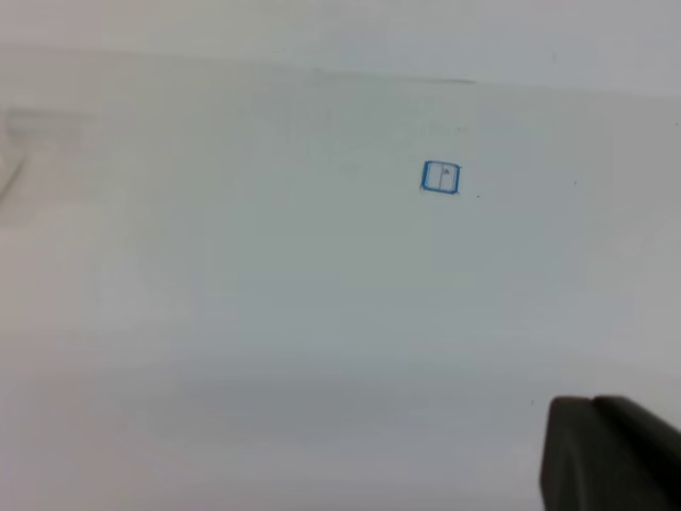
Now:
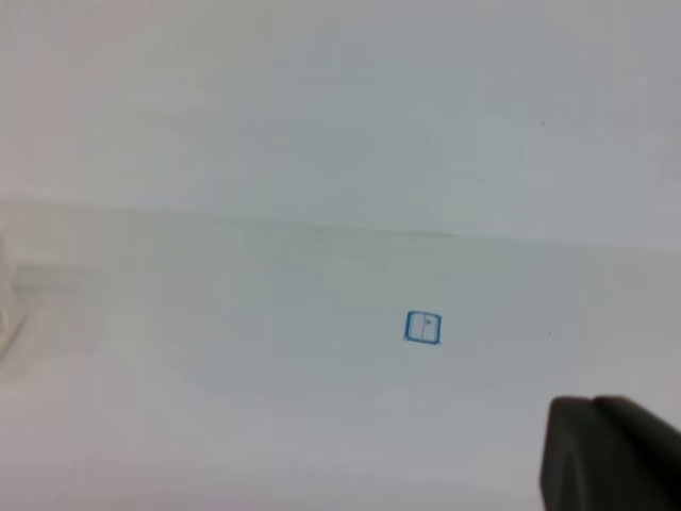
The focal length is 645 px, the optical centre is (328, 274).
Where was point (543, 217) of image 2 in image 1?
[574, 62]
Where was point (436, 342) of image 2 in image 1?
[454, 192]
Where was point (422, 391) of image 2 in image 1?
[438, 240]
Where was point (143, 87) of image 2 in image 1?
out of view
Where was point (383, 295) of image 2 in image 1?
[399, 144]
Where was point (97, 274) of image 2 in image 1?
[96, 118]
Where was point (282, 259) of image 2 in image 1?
[291, 106]
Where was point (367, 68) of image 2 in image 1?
out of view
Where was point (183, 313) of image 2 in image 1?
[188, 160]
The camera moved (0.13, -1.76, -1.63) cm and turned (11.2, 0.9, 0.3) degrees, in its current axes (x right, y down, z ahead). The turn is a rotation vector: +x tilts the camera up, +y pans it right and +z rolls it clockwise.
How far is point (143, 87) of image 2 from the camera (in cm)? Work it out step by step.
In image 1: out of view, so can't triangulate
Estimated depth ≈ 53.0 cm
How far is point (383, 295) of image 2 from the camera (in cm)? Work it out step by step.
In image 1: (399, 144)
Lens distortion: small
With the camera's turn undone = (399, 144) rotated by (-11.2, -0.9, -0.3) degrees = (387, 272)
Shift in y = 272 − 295 = -23 px
Pixels from centre = 272 − 274 = -2 px
Depth = (focal length × move down − pixels from centre × move ahead) ÷ shift = (645 × (-1.76) − (-2) × (-1.63)) ÷ (-23) = (-1135.2 − 3.26) ÷ (-23) = -1138.46 ÷ (-23) = 49.5 cm
